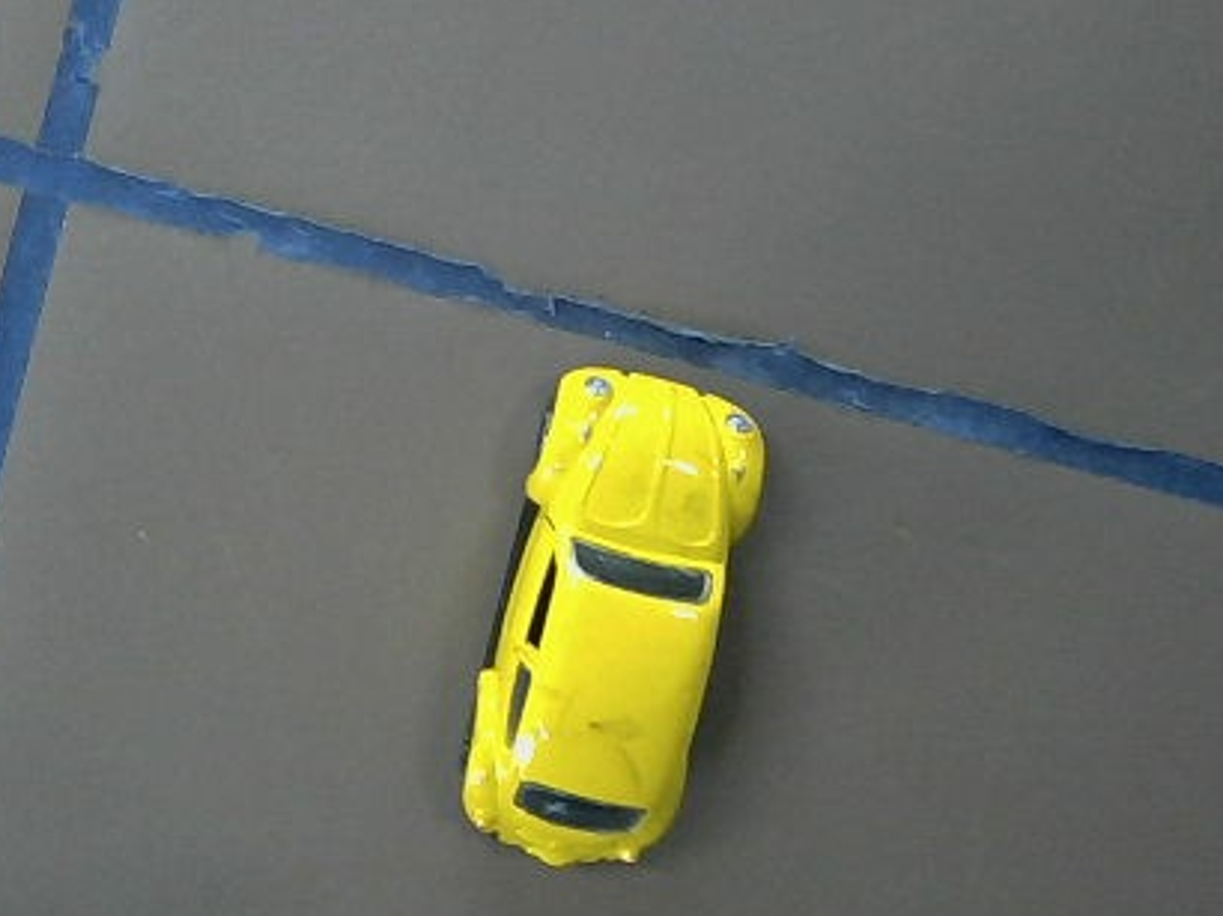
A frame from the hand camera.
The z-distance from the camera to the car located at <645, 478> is 28.7 cm.
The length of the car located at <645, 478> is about 10.4 cm.
